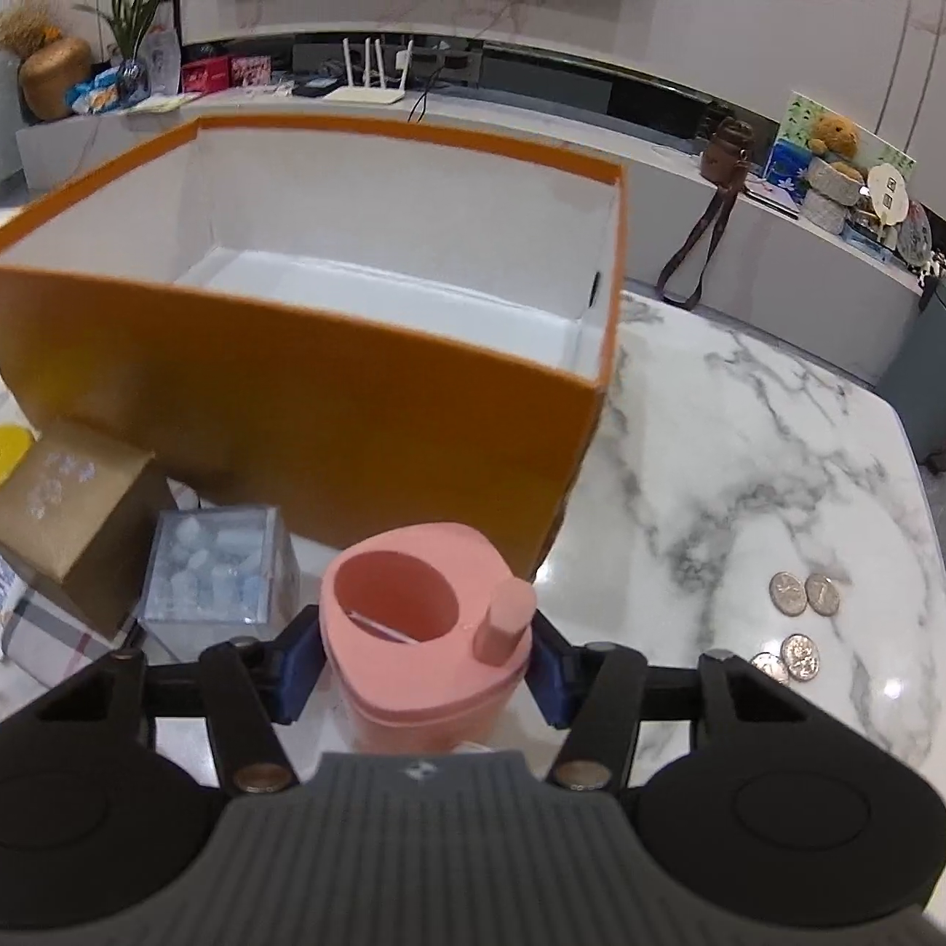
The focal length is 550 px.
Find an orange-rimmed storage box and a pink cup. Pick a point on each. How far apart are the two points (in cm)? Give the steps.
Orange-rimmed storage box: pixel (358, 327), depth ≈ 12.5 cm
Pink cup: pixel (426, 615), depth ≈ 13.2 cm
Difference in the image plane ≈ 7.2 cm
Depth difference = 13.2 - 12.5 = 0.7 cm
Total distance = sqrt(difference in the image plane^2 + depth difference^2) = sqrt(7.2^2 + 0.7^2) = 7.2 cm
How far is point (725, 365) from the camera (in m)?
0.327
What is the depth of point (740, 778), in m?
0.050
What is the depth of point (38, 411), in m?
0.239
